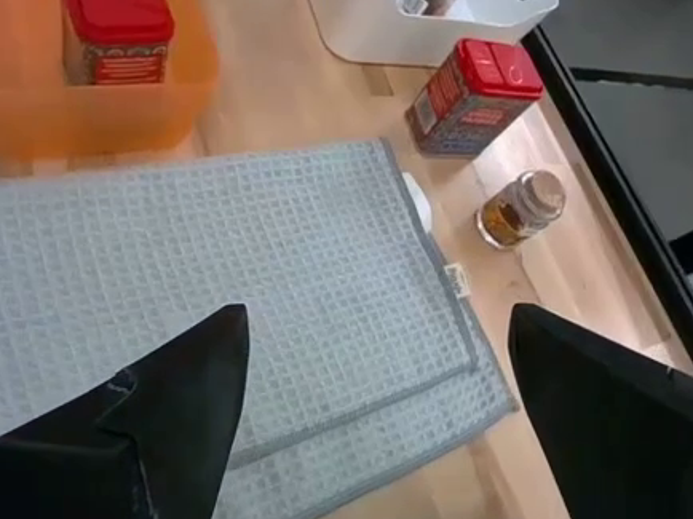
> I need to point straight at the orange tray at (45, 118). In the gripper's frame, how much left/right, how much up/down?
left: 16.1 cm; up: 2.2 cm
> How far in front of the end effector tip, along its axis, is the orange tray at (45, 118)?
17.1 cm
